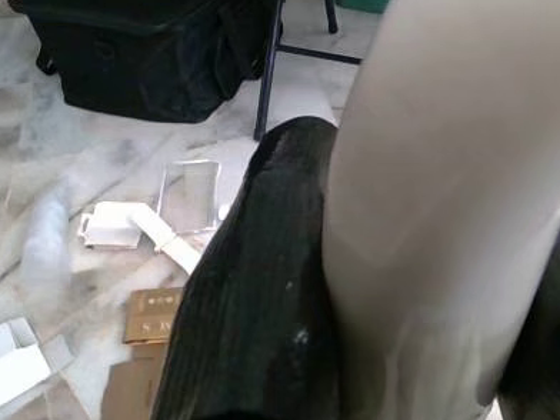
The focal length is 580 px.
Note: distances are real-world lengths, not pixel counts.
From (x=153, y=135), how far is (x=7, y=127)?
11.88 inches

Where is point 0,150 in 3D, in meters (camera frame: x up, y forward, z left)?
(0.118, 1.132, 0.536)

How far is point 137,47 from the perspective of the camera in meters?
1.00

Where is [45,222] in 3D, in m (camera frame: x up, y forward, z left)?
(-0.016, 0.997, 0.394)

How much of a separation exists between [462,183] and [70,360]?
2.844ft

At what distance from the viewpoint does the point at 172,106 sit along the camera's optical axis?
1107mm

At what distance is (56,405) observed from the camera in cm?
81.0

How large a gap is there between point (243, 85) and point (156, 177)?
30.1 cm

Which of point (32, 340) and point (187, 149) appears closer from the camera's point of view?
point (32, 340)

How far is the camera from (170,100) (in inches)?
43.09

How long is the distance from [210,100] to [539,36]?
1108 mm

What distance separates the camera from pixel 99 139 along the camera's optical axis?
1128mm

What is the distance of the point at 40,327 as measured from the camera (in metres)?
0.88

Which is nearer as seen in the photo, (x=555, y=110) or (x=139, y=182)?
(x=555, y=110)

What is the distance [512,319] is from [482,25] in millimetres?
33

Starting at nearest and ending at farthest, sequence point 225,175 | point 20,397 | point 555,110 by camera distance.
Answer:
point 555,110 → point 20,397 → point 225,175

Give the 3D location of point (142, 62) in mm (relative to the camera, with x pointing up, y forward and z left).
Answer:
(269, 1024, 249)

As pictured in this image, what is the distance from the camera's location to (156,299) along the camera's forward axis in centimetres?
87.0

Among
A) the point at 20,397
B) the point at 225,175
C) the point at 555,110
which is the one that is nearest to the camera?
the point at 555,110

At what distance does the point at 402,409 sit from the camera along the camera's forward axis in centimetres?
6.8

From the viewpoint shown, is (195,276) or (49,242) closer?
(195,276)

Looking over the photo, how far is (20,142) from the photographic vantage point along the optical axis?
1142mm

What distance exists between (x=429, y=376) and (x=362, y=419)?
11 mm
